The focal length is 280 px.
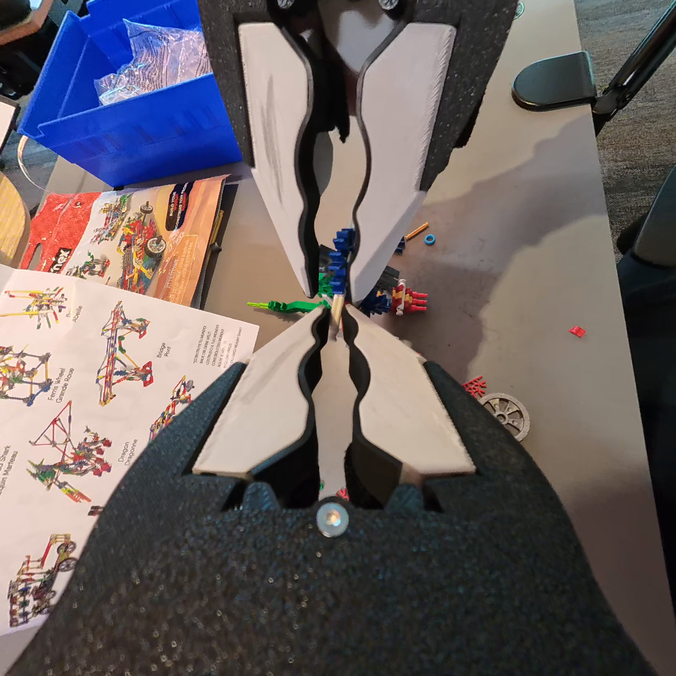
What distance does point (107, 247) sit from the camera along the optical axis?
0.38m

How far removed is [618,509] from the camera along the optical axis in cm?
19.2

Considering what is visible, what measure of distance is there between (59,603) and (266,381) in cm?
5.6

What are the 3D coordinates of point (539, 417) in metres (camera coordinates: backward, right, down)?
(-0.218, 0.154, 0.061)

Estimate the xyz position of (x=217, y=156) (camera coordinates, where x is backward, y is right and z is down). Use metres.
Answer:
(-0.363, -0.155, -0.232)

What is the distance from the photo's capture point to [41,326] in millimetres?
157

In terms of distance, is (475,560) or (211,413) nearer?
(475,560)

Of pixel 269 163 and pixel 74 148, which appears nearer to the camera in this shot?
pixel 269 163

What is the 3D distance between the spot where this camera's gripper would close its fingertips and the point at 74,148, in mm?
444

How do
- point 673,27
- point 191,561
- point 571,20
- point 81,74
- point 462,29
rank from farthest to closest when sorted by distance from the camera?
1. point 81,74
2. point 571,20
3. point 673,27
4. point 462,29
5. point 191,561

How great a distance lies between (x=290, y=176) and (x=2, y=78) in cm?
309.5

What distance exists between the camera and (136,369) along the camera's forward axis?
0.555 feet

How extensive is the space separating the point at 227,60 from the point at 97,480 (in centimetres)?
20.3

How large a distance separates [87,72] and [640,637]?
31.84 inches

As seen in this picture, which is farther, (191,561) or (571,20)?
(571,20)

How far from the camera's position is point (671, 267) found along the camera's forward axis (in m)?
0.51

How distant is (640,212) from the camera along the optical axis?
3.668ft

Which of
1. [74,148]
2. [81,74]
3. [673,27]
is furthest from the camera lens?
[81,74]

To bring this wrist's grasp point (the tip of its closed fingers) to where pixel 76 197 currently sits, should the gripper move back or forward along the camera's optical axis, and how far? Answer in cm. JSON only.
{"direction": "forward", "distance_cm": 28.7}

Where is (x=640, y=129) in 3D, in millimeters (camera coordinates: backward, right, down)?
(-1202, 1284, -885)

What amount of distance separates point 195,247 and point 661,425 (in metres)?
0.44

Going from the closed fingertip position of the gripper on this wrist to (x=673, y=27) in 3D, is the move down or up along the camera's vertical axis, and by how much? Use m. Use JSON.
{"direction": "up", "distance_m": 0.276}

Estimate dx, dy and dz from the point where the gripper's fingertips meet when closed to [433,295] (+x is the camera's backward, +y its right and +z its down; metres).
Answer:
(-0.111, 0.089, -0.024)

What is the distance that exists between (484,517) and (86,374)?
0.651ft

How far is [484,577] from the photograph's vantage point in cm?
4.4

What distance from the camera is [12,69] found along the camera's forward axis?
1.64 m

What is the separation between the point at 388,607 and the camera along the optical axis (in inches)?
1.63
